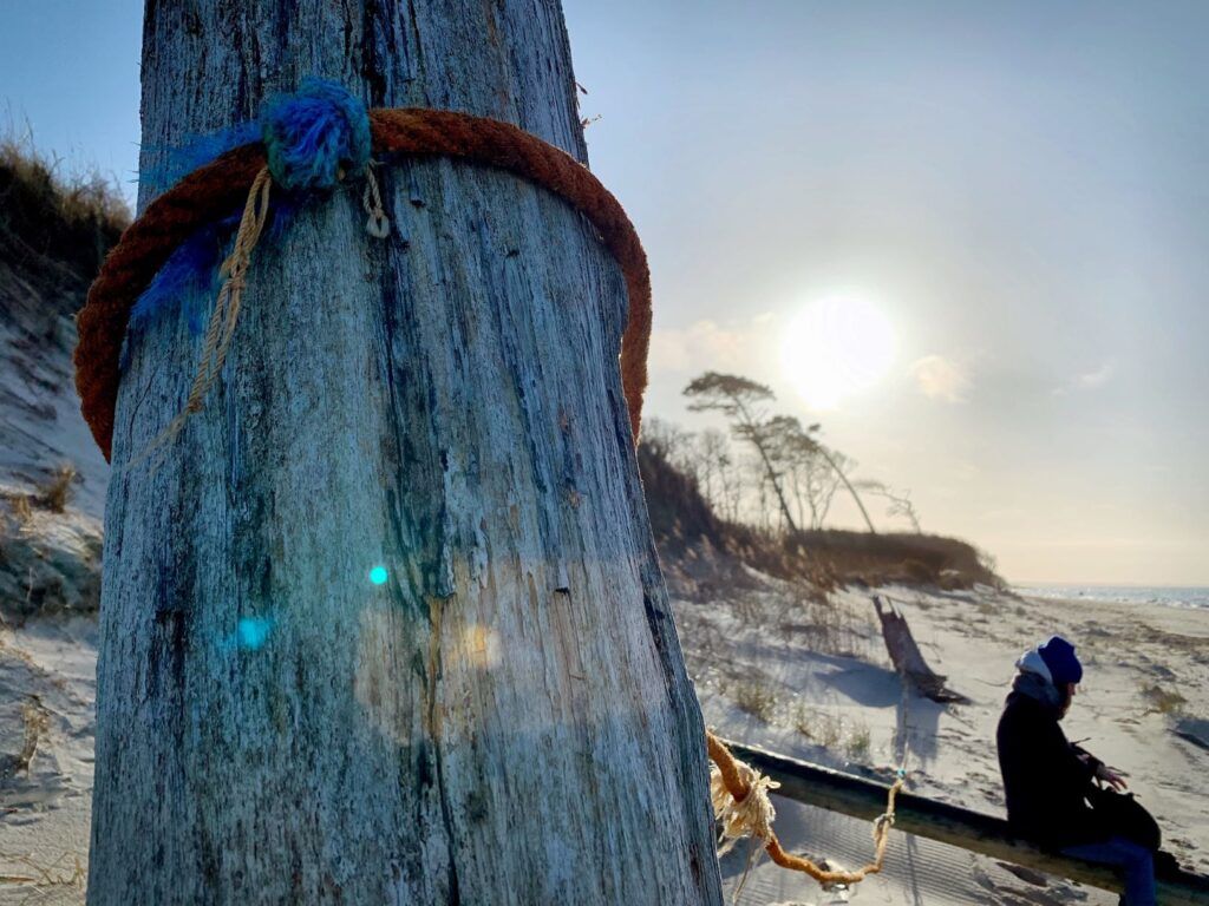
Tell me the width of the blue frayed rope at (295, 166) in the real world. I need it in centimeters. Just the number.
6.3
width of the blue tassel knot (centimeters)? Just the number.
6.0
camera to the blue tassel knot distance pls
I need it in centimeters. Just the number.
41.9
